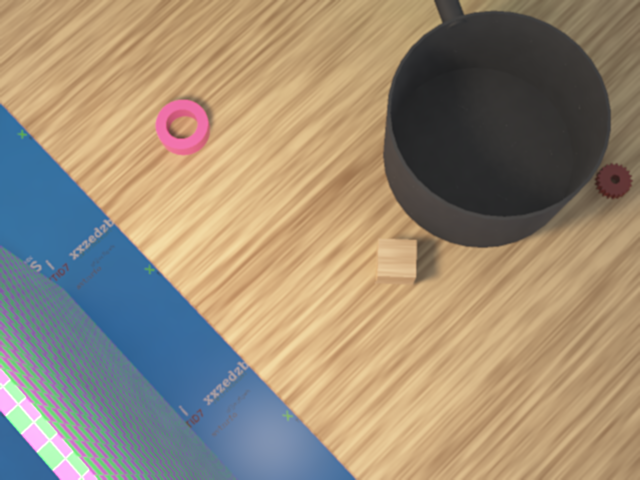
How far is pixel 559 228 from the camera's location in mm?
913

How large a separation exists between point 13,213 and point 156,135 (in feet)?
3.276

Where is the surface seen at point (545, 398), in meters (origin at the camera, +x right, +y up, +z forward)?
(0.214, -0.150, 0.872)

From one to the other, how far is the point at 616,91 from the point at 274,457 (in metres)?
1.024

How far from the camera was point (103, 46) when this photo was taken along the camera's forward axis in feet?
3.169

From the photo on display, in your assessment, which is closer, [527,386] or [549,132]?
[527,386]

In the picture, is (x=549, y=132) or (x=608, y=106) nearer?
(x=608, y=106)

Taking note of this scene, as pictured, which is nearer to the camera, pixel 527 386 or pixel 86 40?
pixel 527 386

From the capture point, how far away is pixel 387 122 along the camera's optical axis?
825mm

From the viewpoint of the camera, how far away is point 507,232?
847 millimetres

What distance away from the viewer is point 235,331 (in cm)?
89.1

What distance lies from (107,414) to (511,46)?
57.6cm

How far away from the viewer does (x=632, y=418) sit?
2.843ft

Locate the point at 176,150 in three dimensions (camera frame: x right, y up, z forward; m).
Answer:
(-0.144, 0.090, 0.923)

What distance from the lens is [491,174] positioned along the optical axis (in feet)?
3.028

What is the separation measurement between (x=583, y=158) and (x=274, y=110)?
1.022 feet

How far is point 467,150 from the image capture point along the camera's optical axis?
0.929 meters
